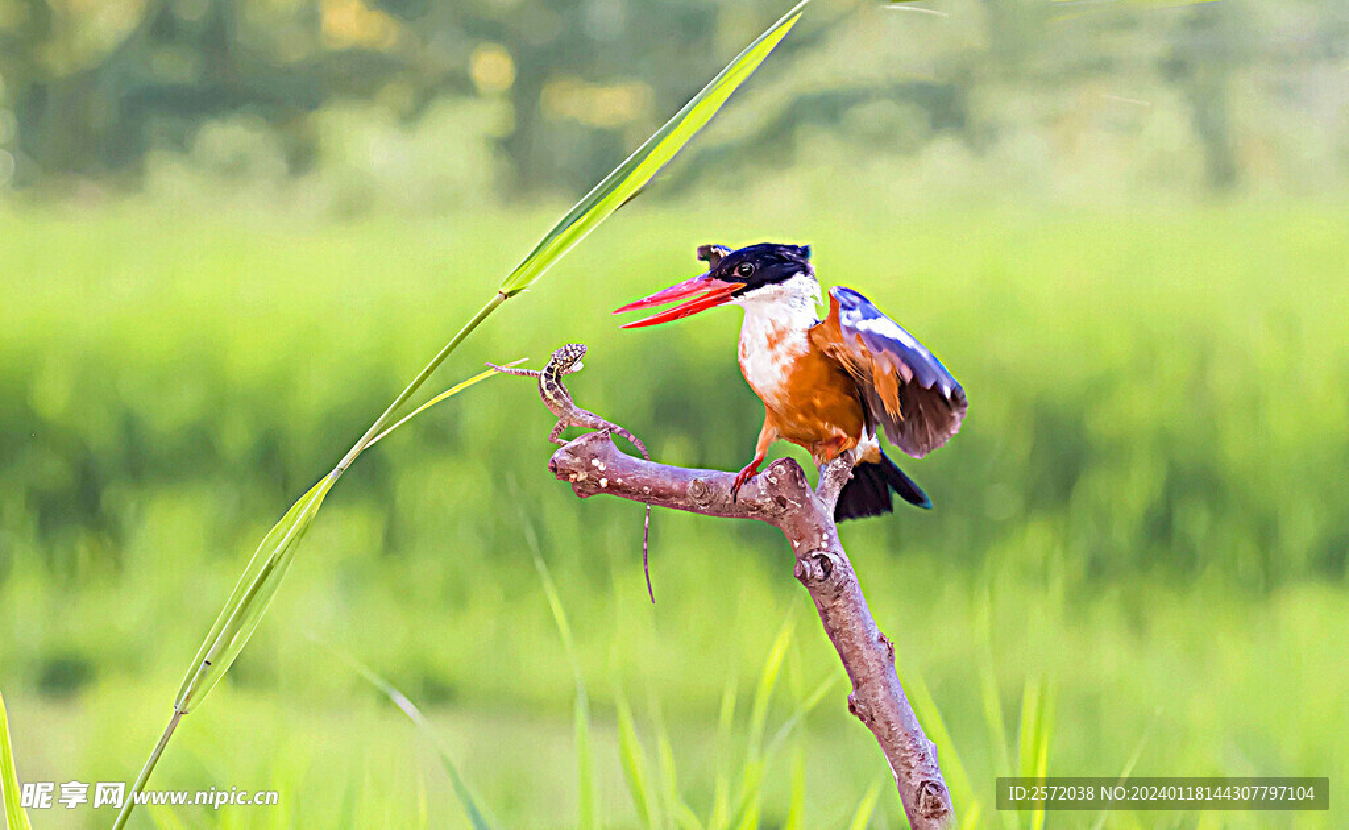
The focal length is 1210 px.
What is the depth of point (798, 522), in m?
0.665
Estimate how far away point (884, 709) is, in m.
0.661
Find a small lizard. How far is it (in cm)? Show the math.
Position in the image: (578, 419)
Endpoints: (550, 359), (655, 602)
Apparent span = sqrt((655 - 550)**2 + (602 - 359)**2) = 265 px
Real span ~ 14.2 cm
Distance from the camera = focal length * real span / apparent span = 1210 * 14.2 / 265 = 64.8 cm
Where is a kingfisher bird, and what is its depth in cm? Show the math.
Position in the image: (825, 370)
Endpoints: (697, 254), (930, 499)
Apparent span = sqrt((930 - 697)**2 + (499 - 254)**2) = 338 px
Real span ~ 18.7 cm
Distance from the camera = focal length * real span / apparent span = 1210 * 18.7 / 338 = 66.9 cm
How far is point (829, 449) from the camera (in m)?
0.698
